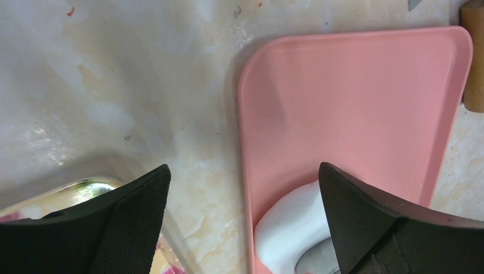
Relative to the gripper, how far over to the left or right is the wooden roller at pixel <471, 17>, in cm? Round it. 19 centimetres right.
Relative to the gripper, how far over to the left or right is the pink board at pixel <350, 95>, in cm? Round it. 8 centimetres right.
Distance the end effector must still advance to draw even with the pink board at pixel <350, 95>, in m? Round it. 0.07 metres.
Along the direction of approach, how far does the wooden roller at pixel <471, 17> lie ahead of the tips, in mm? 128 millimetres.
